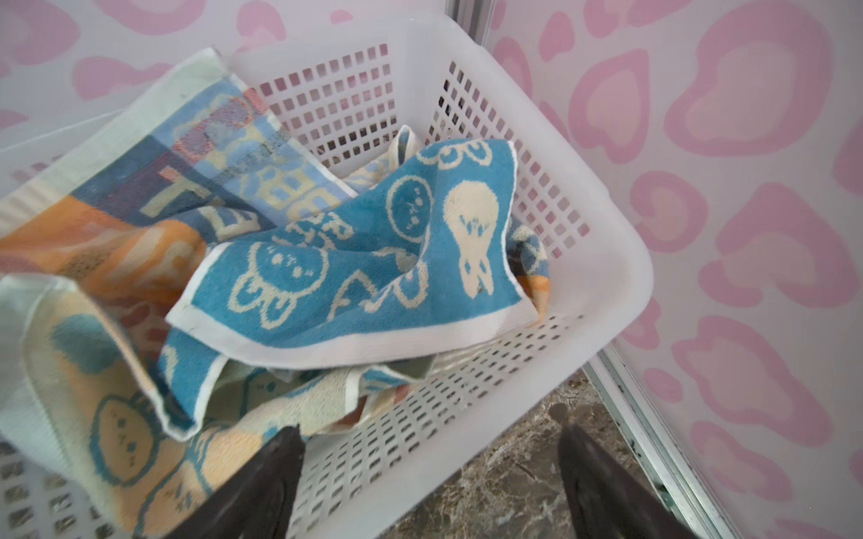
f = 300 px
What translation, sideways and vertical only, points the jaws at the white basket at 391,73?
A. 1in right, 4in down
B. 1in left, 4in down
C. 1in left, 4in up
D. 1in right, 4in up
Answer: C
How much does the wrist need to advance for the fingertips to be even with the white basket at 391,73?
A. 4in
B. 3in
C. 6in
D. 9in
Answer: D
